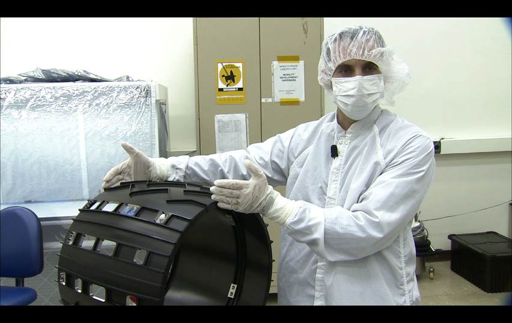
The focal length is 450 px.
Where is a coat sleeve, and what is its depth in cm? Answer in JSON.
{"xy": [369, 209], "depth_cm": 104.3}
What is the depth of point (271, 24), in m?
2.20
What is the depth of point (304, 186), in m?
1.23
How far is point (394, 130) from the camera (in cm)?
116.0
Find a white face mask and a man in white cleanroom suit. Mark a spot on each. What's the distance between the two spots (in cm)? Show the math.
White face mask: at (357, 94), depth ≈ 119.8 cm
Man in white cleanroom suit: at (329, 182), depth ≈ 119.1 cm
Gap across the image ≈ 24.8 cm
Depth gap = 119.8 - 119.1 = 0.7 cm
Distance = sqrt(gap across the image^2 + depth gap^2) = sqrt(24.8^2 + 0.7^2) = 24.8 cm
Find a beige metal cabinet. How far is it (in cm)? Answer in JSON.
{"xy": [256, 80], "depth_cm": 224.5}
